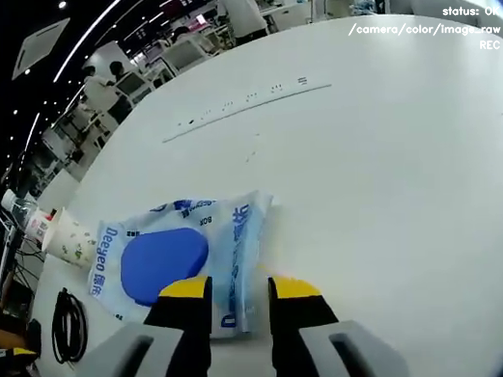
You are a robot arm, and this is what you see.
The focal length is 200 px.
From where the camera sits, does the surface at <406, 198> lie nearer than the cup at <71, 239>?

yes

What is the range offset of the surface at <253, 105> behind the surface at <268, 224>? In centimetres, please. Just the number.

12.7

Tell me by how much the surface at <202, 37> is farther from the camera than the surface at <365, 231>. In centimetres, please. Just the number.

159.1

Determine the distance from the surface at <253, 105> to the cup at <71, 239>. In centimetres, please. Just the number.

30.1

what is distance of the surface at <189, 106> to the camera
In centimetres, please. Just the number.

40.3

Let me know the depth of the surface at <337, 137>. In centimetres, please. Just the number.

17.6

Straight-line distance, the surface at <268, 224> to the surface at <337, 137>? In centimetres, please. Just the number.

10.4

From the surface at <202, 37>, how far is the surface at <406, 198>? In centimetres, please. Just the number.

235.6

